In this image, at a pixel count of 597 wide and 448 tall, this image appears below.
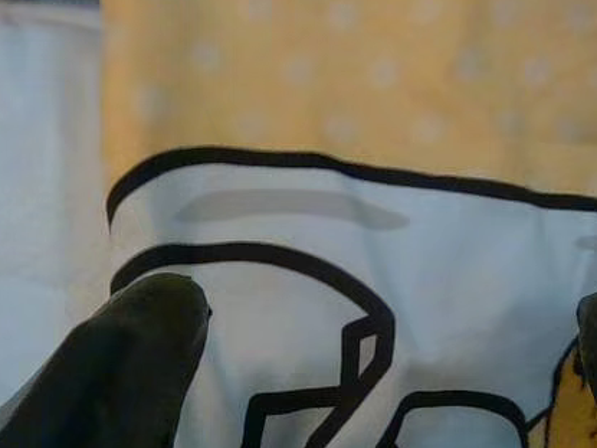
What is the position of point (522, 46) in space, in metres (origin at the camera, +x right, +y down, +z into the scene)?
(0.079, -0.062, 0.203)

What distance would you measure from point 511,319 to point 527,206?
39mm

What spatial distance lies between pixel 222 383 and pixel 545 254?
4.56 inches

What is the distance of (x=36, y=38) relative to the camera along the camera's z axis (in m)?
0.235

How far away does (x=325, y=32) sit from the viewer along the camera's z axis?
19.5cm

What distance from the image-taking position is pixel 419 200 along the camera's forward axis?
183 mm

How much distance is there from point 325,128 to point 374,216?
0.104 ft

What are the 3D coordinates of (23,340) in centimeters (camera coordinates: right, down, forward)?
(-7.8, 3.4, 17.1)

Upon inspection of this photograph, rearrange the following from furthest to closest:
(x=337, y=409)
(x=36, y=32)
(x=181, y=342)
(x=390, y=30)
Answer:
(x=36, y=32) > (x=390, y=30) > (x=337, y=409) > (x=181, y=342)

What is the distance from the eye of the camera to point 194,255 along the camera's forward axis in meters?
0.162

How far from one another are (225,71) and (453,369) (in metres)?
0.116

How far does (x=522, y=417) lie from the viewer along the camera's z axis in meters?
0.200

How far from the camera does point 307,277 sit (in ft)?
0.546

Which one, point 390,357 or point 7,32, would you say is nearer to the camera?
point 390,357

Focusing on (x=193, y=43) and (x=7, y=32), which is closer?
(x=193, y=43)

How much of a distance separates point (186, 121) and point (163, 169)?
17mm

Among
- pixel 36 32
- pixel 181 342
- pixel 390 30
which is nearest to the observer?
pixel 181 342

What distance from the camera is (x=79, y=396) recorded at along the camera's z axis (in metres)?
0.066

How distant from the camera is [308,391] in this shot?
0.159 meters

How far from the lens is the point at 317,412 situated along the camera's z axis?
0.520ft

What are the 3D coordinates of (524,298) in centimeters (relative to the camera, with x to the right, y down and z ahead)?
(7.5, 2.5, 18.7)

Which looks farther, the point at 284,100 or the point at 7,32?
the point at 7,32
